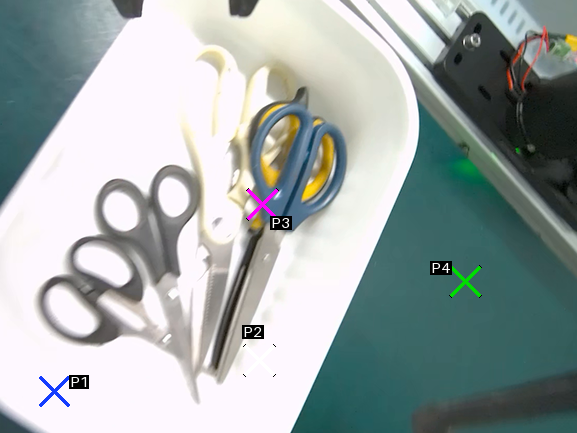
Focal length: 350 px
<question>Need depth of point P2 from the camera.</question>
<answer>The depth is 21.5 cm.</answer>
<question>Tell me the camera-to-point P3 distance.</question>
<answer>About 22.9 cm from the camera.</answer>
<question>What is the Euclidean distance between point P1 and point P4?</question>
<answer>It comes to 30.5 cm.</answer>
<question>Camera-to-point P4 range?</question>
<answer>32.7 cm or so.</answer>
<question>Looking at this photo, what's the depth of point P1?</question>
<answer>Roughly 16.3 cm from the viewpoint.</answer>
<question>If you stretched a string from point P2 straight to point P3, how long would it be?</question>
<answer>roughly 8.7 cm</answer>
